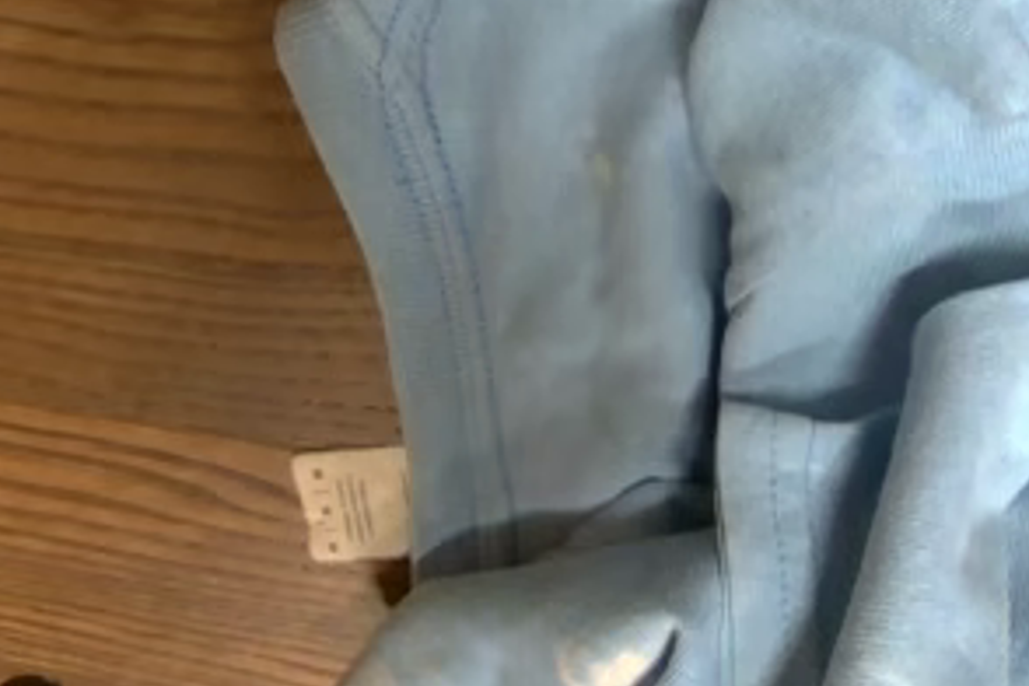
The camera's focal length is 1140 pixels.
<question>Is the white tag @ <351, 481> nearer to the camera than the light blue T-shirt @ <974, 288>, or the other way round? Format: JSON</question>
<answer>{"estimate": "light blue T-shirt"}</answer>
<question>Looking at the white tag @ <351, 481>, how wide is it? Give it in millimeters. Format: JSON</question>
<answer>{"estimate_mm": 23}</answer>
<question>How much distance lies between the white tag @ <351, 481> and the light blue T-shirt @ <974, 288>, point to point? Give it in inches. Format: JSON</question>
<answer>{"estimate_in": 4.9}</answer>
